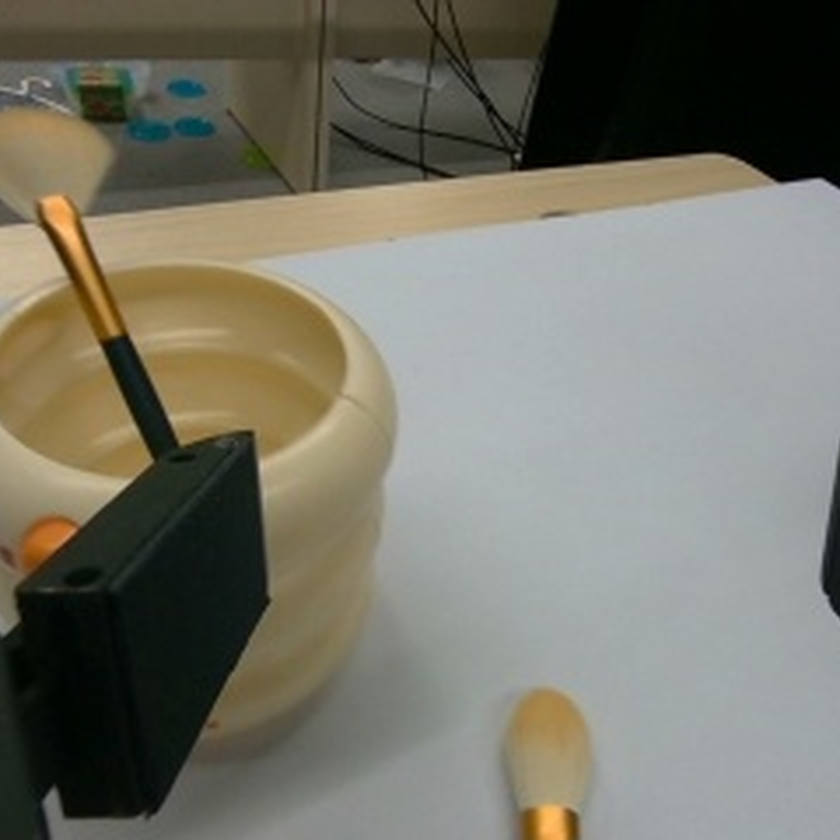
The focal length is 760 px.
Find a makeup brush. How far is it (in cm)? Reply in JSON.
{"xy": [544, 733], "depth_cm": 21.6}
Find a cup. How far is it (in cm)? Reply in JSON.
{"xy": [260, 358], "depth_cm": 21.9}
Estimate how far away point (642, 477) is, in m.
0.323
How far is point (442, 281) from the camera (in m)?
0.405
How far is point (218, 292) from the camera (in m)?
0.209
